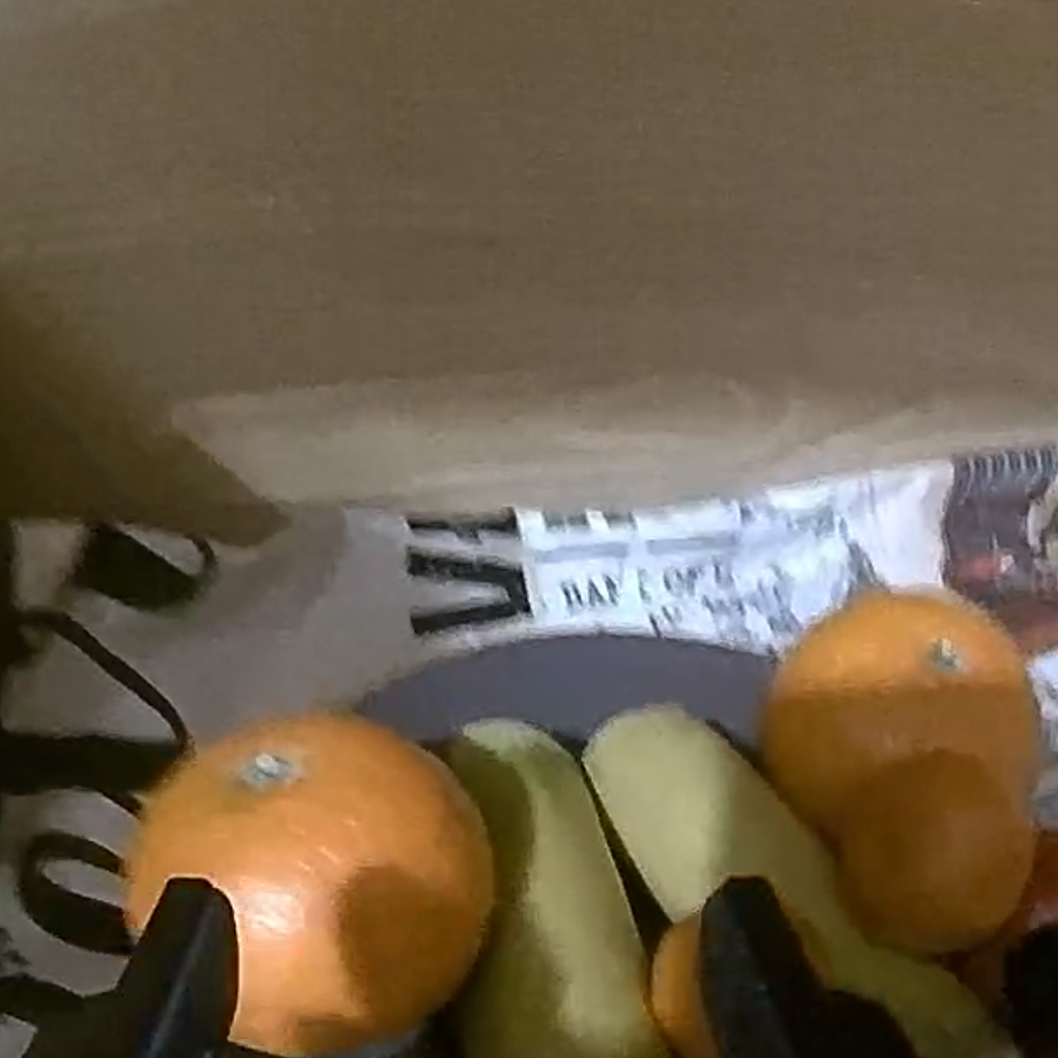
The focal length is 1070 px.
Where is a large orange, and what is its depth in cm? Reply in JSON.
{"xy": [340, 840], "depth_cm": 16.1}
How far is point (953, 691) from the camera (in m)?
0.204
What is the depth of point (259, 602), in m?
0.264
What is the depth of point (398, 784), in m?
0.169
